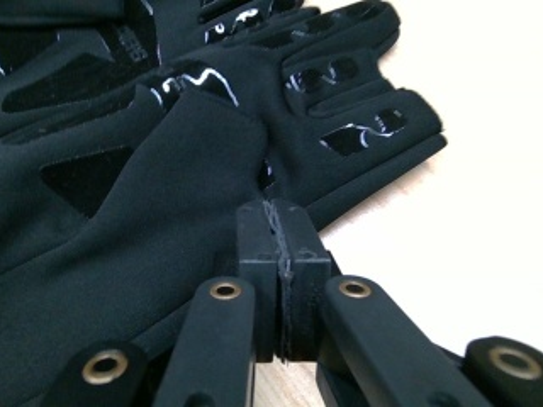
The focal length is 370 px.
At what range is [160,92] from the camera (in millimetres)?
119

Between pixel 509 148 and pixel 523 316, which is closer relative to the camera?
pixel 523 316

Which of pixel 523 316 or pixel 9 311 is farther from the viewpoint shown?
pixel 523 316

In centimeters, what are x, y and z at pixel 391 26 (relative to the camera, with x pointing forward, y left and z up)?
(17.4, -5.4, 8.2)

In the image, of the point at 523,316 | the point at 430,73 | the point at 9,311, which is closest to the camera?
the point at 9,311

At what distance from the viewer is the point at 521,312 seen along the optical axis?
0.12m

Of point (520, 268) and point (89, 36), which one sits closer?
point (520, 268)

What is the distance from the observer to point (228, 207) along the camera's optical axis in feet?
0.37

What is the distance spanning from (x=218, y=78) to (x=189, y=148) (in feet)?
0.10

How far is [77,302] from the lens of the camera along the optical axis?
9.3cm

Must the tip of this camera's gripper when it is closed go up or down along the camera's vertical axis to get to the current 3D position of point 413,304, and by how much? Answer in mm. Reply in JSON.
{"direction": "down", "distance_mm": 26}

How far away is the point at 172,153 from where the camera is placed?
11.0cm

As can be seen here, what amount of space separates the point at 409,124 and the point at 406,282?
0.06 metres

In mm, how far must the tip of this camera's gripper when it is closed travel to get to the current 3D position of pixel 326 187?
24

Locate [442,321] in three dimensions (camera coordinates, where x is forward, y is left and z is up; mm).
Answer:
(120, -53, -37)

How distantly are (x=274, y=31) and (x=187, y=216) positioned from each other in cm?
9.0

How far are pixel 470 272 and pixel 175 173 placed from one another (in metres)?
0.10

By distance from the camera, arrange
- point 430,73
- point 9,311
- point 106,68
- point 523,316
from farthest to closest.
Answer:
1. point 430,73
2. point 106,68
3. point 523,316
4. point 9,311

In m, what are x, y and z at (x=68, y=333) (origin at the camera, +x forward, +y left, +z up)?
(0.089, 0.052, -0.033)

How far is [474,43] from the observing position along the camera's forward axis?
18.2cm

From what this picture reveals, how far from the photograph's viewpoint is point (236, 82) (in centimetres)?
13.1

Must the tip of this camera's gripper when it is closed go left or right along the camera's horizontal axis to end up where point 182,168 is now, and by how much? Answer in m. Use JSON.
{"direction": "left", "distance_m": 0.025}

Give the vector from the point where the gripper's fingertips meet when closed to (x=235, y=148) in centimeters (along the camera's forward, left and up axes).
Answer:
(0.8, 1.0, 2.4)

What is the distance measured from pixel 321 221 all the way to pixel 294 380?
48 millimetres

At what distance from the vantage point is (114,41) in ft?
0.51

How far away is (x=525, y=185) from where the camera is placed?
146mm

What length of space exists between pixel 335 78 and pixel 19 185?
0.12 m
